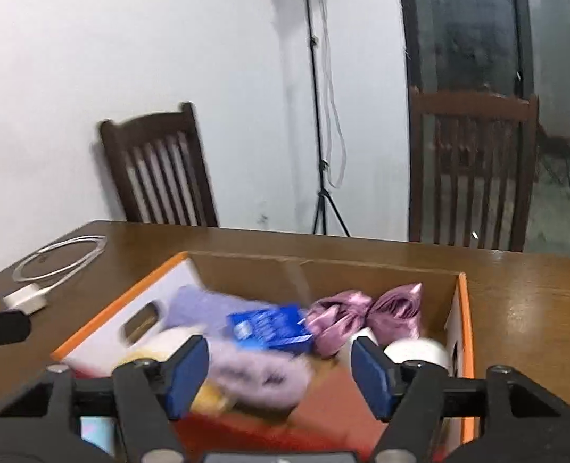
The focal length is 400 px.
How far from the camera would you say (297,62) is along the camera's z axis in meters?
1.80

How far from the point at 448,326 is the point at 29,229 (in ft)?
2.65

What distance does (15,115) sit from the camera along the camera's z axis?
66.4 cm

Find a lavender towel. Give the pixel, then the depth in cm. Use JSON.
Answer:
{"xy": [199, 305], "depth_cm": 39.4}

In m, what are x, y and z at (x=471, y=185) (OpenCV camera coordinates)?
(0.602, -0.153, 1.181)

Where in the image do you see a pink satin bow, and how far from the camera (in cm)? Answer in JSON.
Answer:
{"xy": [355, 312], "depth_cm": 37.7}

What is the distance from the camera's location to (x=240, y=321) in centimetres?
37.2

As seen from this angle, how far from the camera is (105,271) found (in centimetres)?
61.3

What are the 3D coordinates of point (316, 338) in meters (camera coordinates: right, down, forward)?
(0.030, 0.101, 0.363)

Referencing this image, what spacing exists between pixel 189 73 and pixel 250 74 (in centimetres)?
44.1

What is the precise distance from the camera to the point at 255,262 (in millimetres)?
447

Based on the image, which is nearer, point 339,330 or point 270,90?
point 339,330

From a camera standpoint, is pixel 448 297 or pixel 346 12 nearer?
pixel 448 297

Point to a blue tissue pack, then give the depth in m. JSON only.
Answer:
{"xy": [272, 328], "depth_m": 0.370}

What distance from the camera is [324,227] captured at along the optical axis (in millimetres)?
1920

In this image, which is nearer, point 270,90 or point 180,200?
point 180,200

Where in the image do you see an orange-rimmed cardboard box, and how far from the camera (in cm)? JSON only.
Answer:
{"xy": [467, 336], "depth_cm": 27.0}

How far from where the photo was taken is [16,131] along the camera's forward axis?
26.43 inches

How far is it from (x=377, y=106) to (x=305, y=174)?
516 mm

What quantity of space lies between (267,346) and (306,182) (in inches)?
67.64

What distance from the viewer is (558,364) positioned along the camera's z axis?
309mm
